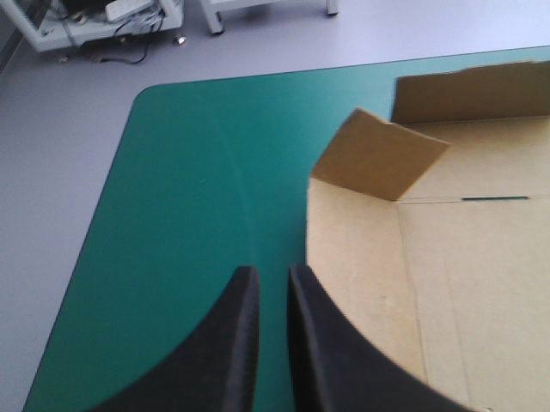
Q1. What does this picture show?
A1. An open cardboard box with its flaps folded out sits on a table, with the dark, blurry tips of a gripper at the bottom and a floor with cables in the background.

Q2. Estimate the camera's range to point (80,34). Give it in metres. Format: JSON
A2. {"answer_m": 2.01}

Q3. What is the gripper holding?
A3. Nothing that can be seen

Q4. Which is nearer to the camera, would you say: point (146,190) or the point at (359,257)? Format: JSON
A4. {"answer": "point at (359,257)"}

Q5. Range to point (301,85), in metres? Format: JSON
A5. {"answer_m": 0.57}

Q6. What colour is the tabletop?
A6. Dark green

